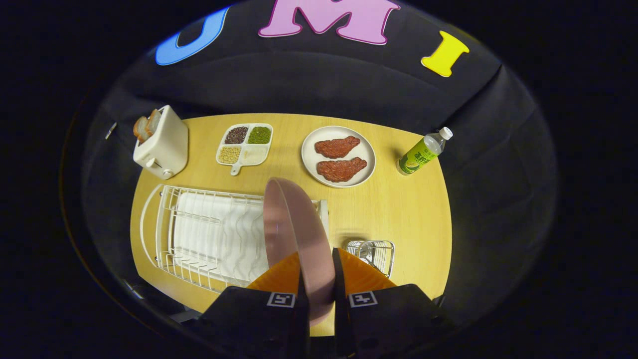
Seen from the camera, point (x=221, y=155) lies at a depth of 39 cm.
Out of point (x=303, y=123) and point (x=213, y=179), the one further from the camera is point (x=303, y=123).
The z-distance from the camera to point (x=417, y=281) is 32 cm.
